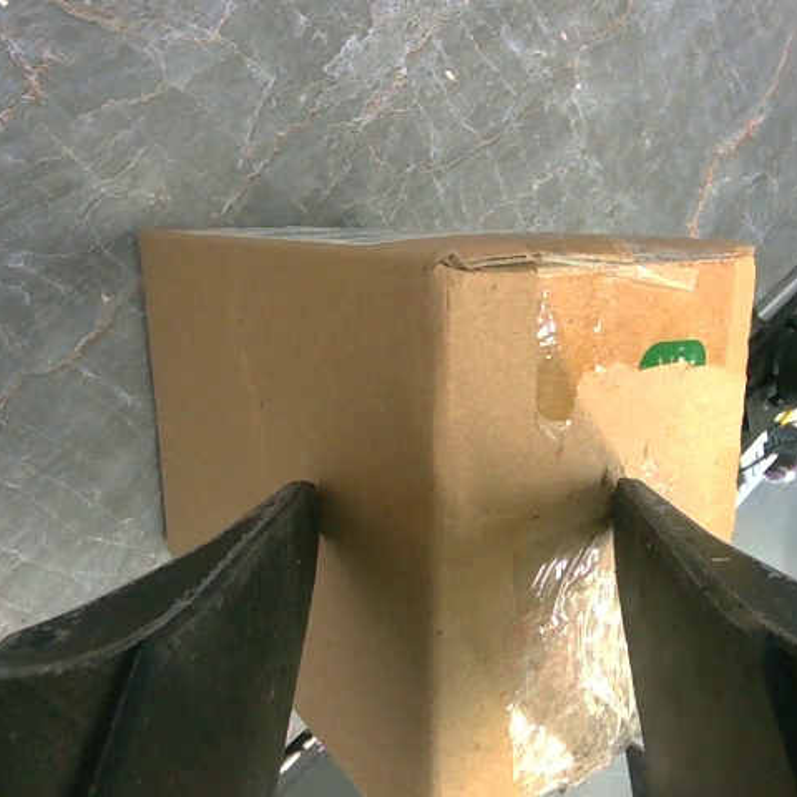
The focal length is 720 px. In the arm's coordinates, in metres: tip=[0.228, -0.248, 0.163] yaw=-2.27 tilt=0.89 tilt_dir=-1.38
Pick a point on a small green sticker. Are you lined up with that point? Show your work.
Small green sticker: at (668, 352)
Where the gripper would land if lowered vertically: (461, 490)
Gap right in the picture ≈ 0.036 m
Gap up in the picture ≈ 0.028 m
Picture right, in the arm's axes = (cos(yaw), sin(yaw)) = (cos(-2.27), sin(-2.27)) = (-0.644, -0.765)
Picture up, in the arm's axes = (-sin(yaw), cos(yaw)) = (0.765, -0.644)
Move = gap right × picture right + gap up × picture up = 0.036 × (-0.644, -0.765) + 0.028 × (0.765, -0.644) = (-0.002, -0.046) m
Goal = tip + move = (0.228, -0.248) + (-0.002, -0.046) = (0.226, -0.294) m
Distance to move = √((-0.002)² + (-0.046)²) = 0.046 m
Lined up (within 0.02 m)? 0.046 ≥ 0.02, so no
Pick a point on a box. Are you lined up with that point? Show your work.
Box: at (404, 369)
Where the gripper would land if lowered vertically: (461, 490)
Gap right in the picture ≈ -0.022 m
Gap up in the picture ≈ 0.031 m
Picture right, in the arm's axes = (cos(yaw), sin(yaw)) = (cos(-2.27), sin(-2.27)) = (-0.644, -0.765)
Picture up, in the arm's axes = (-sin(yaw), cos(yaw)) = (0.765, -0.644)
Move = gap right × picture right + gap up × picture up = -0.022 × (-0.644, -0.765) + 0.031 × (0.765, -0.644) = (0.038, -0.003) m
Goal = tip + move = (0.228, -0.248) + (0.038, -0.003) = (0.266, -0.251) m
Distance to move = √(0.038² + (-0.003)²) = 0.038 m
Lined up (within 0.02 m)? 0.038 ≥ 0.02, so no
